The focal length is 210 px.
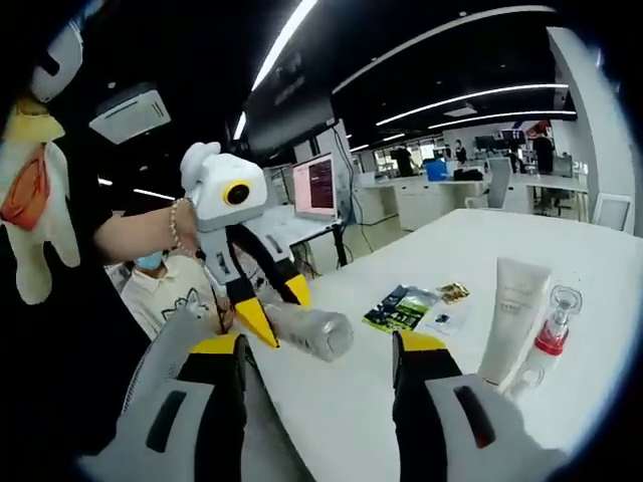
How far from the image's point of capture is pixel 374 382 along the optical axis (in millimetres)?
256

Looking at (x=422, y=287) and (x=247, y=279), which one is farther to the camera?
(x=422, y=287)

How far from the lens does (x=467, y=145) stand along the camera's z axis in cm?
399.4

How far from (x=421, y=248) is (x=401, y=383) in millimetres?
671

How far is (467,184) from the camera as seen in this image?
2140 millimetres

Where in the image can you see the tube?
[512,319]

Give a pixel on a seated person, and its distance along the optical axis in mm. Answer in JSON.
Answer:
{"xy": [162, 286], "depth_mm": 616}

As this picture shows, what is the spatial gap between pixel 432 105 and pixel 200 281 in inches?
214.94

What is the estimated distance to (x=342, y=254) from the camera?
37.06 inches

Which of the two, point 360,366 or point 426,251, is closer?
point 360,366

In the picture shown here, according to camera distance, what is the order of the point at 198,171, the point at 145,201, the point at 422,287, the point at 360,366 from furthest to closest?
the point at 145,201
the point at 422,287
the point at 360,366
the point at 198,171

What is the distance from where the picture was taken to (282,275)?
0.654 feet

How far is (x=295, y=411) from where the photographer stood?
0.757ft

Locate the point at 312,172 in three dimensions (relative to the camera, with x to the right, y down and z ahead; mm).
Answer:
(-21, -270, 795)

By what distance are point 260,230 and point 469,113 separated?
6233 millimetres

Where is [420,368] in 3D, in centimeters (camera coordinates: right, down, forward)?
(4.1, 5.1, 6.7)

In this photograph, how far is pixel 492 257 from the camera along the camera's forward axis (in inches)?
17.91

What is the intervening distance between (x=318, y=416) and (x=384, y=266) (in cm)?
47.3

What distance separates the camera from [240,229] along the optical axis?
0.22 m
